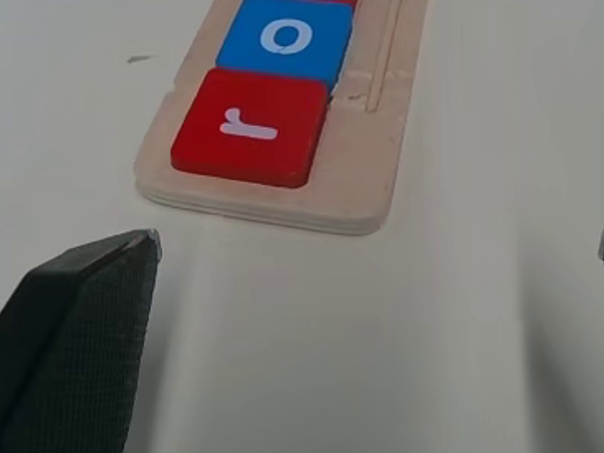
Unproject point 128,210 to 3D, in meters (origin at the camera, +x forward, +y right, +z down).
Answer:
(0.159, -0.042, -0.004)

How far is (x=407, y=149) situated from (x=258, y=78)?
0.042 meters

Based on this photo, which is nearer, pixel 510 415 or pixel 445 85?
pixel 510 415

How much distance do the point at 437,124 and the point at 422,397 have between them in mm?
73

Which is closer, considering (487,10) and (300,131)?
(300,131)

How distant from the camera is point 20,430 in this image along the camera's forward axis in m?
0.063

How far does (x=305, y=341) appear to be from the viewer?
0.143m

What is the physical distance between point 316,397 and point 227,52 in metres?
0.091

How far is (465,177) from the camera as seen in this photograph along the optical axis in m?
0.161

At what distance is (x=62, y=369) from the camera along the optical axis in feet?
0.232

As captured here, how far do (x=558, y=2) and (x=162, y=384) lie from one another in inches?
6.30

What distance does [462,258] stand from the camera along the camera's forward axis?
0.150m

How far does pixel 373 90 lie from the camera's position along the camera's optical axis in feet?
0.564

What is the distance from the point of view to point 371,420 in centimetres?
13.3

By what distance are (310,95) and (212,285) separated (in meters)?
0.052

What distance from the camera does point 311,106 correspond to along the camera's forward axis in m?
0.159

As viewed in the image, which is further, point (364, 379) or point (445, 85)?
point (445, 85)

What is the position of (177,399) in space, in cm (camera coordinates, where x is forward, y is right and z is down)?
(13.6, -2.5, 3.5)

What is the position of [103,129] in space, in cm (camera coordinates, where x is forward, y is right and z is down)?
(17.4, -5.2, -2.6)

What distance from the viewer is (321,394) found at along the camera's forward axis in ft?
0.449
